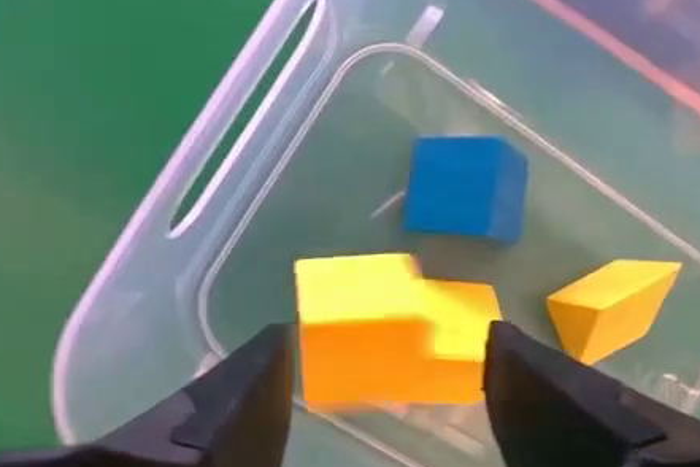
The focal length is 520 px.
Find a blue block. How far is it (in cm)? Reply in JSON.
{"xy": [464, 186], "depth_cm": 15.9}
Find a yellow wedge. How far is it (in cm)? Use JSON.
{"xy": [613, 305], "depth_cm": 16.3}
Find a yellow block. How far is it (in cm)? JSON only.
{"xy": [372, 342], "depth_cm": 12.8}
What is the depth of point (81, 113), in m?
0.16
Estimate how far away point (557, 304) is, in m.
0.18
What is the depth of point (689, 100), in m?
0.19
